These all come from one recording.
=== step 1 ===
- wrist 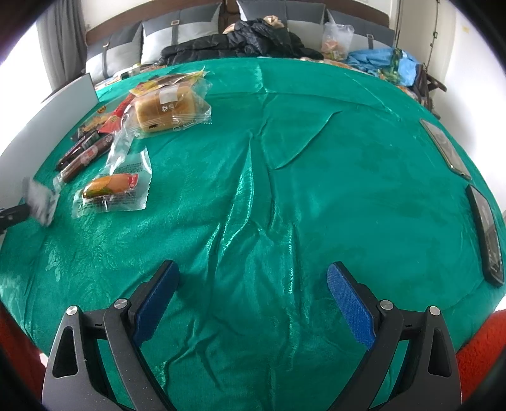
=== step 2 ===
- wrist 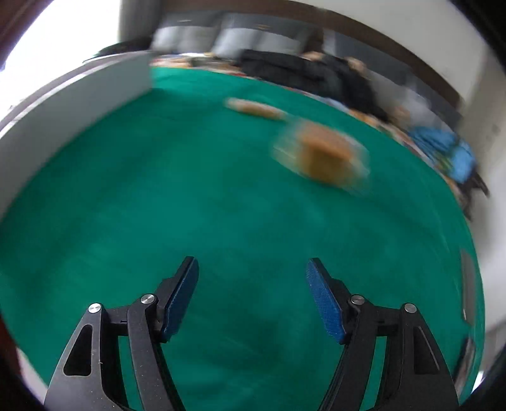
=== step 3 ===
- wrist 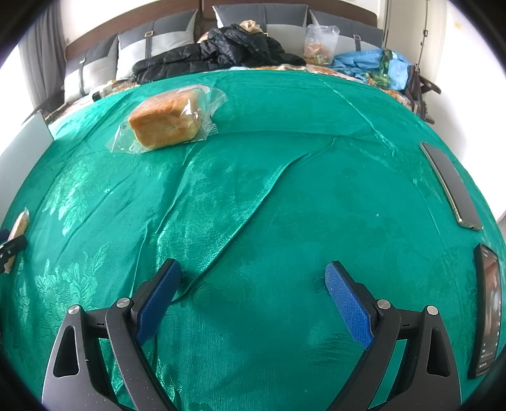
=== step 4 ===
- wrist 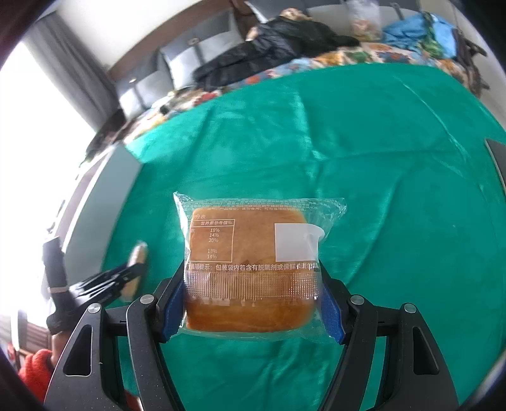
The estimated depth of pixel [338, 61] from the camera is 0.534m.
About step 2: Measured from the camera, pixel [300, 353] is 0.107m away.
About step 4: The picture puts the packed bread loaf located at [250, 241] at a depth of 0.104m.
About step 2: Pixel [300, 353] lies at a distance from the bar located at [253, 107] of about 0.341m.
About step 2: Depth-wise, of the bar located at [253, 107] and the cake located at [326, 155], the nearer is the cake.
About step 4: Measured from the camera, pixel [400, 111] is 0.224m away.
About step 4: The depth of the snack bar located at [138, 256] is 0.252m.
